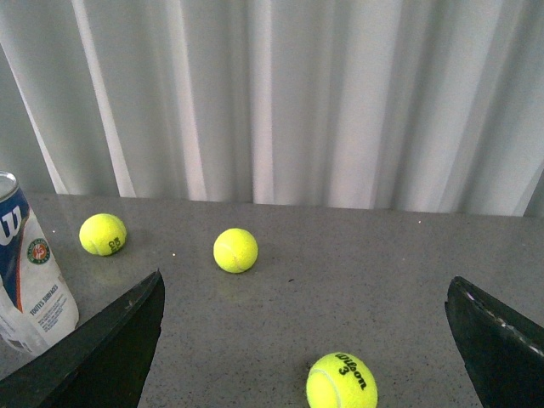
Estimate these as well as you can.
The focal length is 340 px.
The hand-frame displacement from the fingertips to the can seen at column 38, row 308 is 10.3 inches to the left, 8.1 inches down and 7.2 inches forward.
